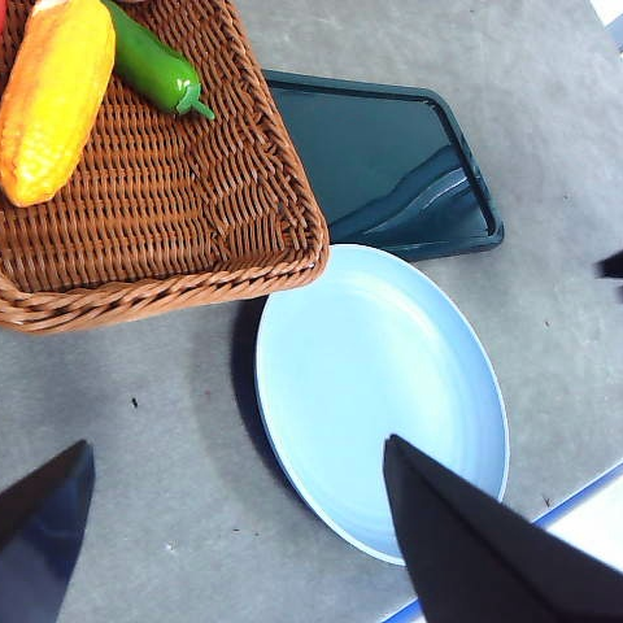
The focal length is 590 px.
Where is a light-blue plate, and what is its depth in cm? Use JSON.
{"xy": [380, 391], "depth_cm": 39.7}
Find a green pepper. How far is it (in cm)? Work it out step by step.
Position in the image: (155, 66)
Endpoints: (134, 88), (168, 45)
Apparent size = √((168 − 134)² + (88 − 45)²) = 55 px
Actual size ≈ 3.2 cm
Distance = focal length × actual size ÷ apparent size = 590 × 3.2 ÷ 55 = 34.3 cm
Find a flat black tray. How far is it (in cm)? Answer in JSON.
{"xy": [387, 156], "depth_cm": 49.9}
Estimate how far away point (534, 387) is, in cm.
48.5
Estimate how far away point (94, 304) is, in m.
0.246
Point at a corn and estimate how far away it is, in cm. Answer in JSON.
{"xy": [52, 97], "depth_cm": 28.3}
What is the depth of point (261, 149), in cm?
34.9
